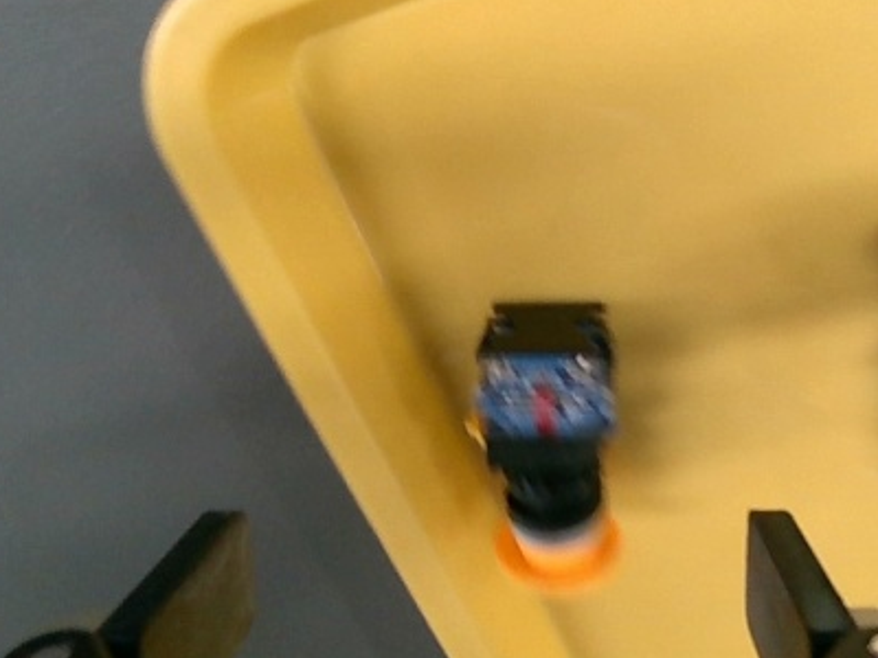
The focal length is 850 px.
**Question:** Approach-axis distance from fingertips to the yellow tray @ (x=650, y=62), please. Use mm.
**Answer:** Approximately 59 millimeters.

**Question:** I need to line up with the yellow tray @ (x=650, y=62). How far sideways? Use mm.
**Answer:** Right 40 millimeters.

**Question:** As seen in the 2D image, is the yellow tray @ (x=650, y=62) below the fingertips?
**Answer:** No.

